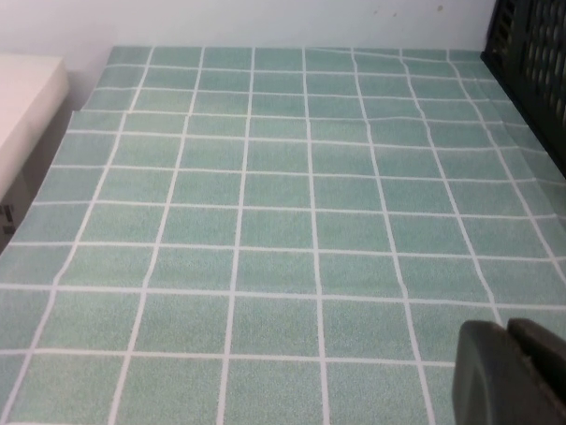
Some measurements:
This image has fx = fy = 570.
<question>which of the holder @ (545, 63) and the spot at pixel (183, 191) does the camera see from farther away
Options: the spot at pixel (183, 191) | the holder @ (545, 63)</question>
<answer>the holder @ (545, 63)</answer>
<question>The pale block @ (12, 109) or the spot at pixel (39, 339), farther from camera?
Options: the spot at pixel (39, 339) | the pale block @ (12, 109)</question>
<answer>the pale block @ (12, 109)</answer>
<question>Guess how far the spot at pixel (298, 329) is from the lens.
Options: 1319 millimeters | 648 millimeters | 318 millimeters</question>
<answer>318 millimeters</answer>
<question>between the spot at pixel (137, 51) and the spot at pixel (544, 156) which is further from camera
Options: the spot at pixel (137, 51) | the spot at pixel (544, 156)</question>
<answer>the spot at pixel (137, 51)</answer>
